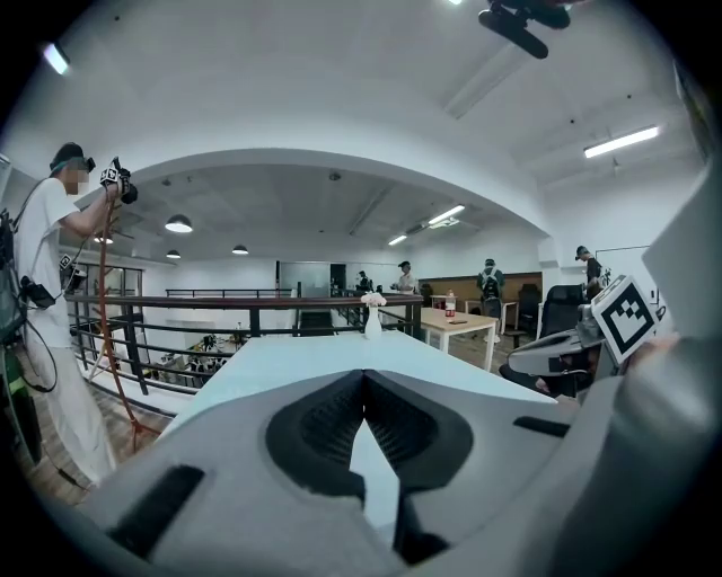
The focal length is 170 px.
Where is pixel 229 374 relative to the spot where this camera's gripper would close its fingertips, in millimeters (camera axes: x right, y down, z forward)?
(-476, 257, 372)

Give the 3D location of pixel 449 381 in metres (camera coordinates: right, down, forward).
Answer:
(0.297, 0.312, 0.489)

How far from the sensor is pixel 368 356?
742 millimetres

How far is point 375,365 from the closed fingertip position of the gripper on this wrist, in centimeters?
59.6

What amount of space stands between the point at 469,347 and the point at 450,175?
9.537 feet

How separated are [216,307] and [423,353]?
1329 mm

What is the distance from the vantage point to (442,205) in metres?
4.225

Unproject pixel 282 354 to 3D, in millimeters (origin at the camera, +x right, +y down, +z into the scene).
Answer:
(-362, 309, 723)

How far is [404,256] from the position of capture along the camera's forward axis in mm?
6109

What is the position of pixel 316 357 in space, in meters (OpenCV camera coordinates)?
(-0.195, 0.310, 0.712)

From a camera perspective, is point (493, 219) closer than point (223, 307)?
No

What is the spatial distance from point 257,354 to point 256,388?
299mm

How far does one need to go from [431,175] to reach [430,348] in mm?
1562

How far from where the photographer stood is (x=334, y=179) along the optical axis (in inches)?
97.88

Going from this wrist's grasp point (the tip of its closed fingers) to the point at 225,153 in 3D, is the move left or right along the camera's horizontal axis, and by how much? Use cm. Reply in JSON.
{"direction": "left", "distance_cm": 110.1}

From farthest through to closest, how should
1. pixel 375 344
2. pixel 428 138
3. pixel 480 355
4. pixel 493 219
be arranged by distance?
pixel 493 219
pixel 480 355
pixel 428 138
pixel 375 344

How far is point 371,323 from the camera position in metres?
1.004

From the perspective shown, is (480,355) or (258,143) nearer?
(258,143)

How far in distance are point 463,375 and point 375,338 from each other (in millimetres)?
558

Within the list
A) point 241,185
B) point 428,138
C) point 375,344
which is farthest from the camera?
point 241,185

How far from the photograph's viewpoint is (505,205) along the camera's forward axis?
175.7cm

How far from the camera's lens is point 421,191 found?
12.048ft

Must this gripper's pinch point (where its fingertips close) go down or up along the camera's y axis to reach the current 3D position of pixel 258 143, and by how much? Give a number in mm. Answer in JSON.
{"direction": "up", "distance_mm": 1199}

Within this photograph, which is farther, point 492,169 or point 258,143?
point 492,169

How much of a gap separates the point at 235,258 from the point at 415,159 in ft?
20.485

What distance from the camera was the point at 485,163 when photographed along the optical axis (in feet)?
5.659

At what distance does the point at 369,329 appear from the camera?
1.002 meters
